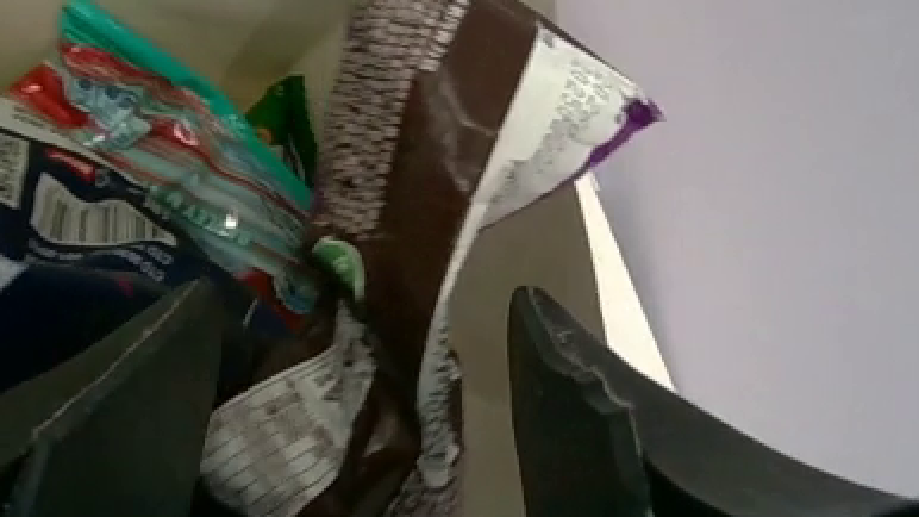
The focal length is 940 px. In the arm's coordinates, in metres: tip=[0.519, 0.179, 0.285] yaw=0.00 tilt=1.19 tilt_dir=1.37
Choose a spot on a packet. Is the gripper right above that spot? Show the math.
Packet: pixel (472, 108)
Spot straight below the gripper: (361, 308)
Gap right in the picture ~ 0.002 m
Gap up in the picture ~ 0.024 m
Picture right, in the arm's axes = (cos(yaw), sin(yaw)) = (cos(0.00), sin(0.00)) = (1.000, 0.000)
Picture up, in the arm's axes = (-sin(yaw), cos(yaw)) = (0.000, 1.000)
Move = gap right * picture right + gap up * picture up = 0.002 * (1.000, 0.000) + 0.024 * (0.000, 1.000) = (0.002, 0.024) m
Target = tip + move = (0.519, 0.179) + (0.002, 0.024) = (0.521, 0.203) m
Length of the move = sqrt(0.002**2 + 0.024**2) = 0.024 m
Lined up (within 0.02 m)? 0.024 >= 0.02, so no
